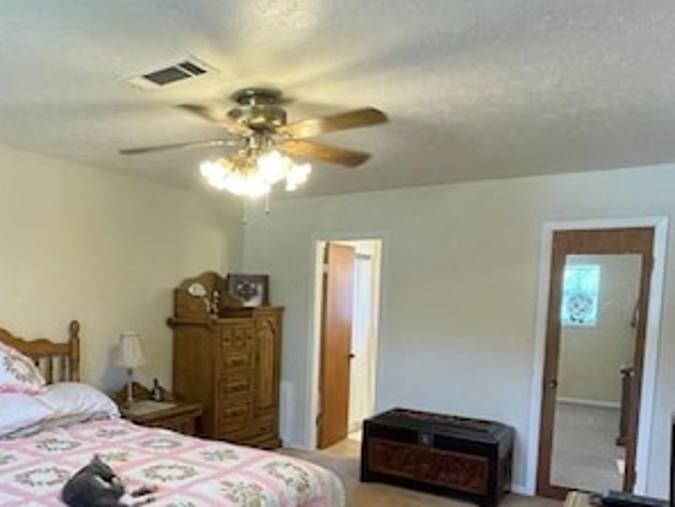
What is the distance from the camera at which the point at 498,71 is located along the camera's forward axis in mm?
2781

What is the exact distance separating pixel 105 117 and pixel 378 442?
10.6 feet

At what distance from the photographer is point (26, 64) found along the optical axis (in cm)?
239

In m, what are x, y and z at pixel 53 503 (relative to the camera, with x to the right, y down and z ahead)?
(-1.13, 0.99, 2.12)

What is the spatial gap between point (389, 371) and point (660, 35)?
3527mm

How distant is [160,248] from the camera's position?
199 inches

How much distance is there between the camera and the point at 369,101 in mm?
3030

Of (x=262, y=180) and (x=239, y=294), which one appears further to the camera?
(x=239, y=294)

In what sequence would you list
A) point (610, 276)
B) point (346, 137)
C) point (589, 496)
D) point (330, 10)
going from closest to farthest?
point (330, 10), point (589, 496), point (346, 137), point (610, 276)

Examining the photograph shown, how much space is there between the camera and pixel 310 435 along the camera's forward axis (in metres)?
5.80

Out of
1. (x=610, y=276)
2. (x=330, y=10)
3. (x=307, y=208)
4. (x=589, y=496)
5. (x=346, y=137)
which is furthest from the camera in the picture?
(x=307, y=208)

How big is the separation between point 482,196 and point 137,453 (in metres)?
3.47

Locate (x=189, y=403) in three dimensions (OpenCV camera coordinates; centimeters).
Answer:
(-123, 124, 473)

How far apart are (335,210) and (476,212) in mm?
1219

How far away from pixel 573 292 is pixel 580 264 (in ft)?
0.67

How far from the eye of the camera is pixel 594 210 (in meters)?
4.95

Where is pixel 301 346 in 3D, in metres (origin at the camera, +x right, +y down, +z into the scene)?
(-0.39, 0.92, 5.85)

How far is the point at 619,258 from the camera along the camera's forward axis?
4911mm

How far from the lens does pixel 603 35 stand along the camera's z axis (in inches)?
97.5

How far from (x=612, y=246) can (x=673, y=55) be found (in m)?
2.41

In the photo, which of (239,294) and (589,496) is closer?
(589,496)

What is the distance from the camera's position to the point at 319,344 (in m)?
5.86

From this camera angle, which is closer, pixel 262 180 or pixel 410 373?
pixel 262 180
